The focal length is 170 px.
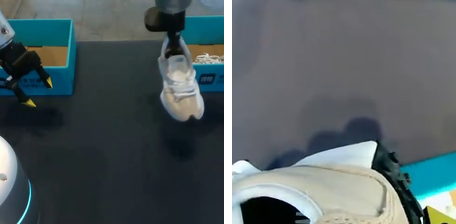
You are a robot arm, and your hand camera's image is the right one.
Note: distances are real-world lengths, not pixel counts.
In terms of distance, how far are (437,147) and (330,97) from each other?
0.242m

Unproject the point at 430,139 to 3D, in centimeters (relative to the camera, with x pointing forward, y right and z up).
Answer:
(30.8, 17.4, -5.4)

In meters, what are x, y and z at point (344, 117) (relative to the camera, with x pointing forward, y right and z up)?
(0.327, 0.000, -0.011)

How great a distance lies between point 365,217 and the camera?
0.059 metres

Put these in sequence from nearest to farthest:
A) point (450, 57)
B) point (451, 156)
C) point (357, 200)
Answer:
point (357, 200), point (451, 156), point (450, 57)

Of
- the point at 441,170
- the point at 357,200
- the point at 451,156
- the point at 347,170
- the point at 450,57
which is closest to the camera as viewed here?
the point at 357,200

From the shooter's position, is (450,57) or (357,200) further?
(450,57)

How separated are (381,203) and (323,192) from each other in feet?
0.089

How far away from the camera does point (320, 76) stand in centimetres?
33.4

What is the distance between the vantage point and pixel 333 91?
33.0cm

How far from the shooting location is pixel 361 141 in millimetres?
323

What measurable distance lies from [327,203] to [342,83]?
28.0cm

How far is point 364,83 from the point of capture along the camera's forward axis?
0.325m

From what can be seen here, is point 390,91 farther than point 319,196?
Yes

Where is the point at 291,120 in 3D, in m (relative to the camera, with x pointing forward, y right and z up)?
(0.338, -0.109, -0.012)

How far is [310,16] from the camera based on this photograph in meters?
0.343

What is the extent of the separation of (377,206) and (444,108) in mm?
313

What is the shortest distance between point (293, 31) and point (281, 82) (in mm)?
112

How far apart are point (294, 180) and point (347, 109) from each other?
253mm

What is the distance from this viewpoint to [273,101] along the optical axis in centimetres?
34.3

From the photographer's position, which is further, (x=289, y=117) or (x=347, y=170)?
(x=289, y=117)

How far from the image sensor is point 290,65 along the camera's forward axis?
342mm

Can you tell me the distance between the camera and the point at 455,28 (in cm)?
31.0
